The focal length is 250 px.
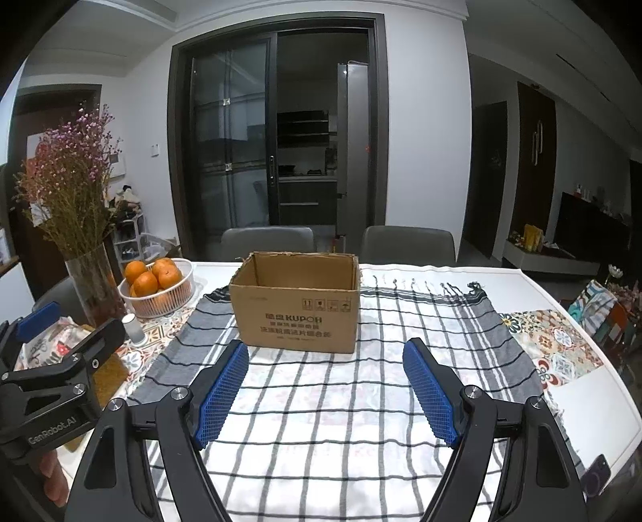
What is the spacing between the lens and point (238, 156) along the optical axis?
1516 millimetres

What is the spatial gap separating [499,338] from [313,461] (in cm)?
48.0

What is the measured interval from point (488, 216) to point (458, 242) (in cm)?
157.9

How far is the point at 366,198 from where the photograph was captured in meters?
1.740

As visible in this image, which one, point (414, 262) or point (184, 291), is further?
point (414, 262)

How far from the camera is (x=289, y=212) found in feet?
11.468

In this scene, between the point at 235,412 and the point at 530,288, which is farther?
the point at 530,288

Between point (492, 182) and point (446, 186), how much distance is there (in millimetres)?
1735

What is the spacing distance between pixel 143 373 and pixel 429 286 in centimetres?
77.5

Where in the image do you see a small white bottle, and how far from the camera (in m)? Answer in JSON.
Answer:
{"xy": [135, 329], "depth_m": 0.436}

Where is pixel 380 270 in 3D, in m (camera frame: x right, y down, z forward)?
(0.182, -0.020, 0.792)

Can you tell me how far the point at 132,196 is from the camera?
1.473m

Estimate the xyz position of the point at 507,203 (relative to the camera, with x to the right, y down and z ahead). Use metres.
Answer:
(2.151, -0.857, 2.239)

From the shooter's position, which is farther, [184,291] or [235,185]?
[235,185]

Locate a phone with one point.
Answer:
(596, 476)

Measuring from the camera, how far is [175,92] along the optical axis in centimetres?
117.0

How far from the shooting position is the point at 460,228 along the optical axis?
1555 millimetres

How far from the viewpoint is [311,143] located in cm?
335.9

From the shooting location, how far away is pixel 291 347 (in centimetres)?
47.1
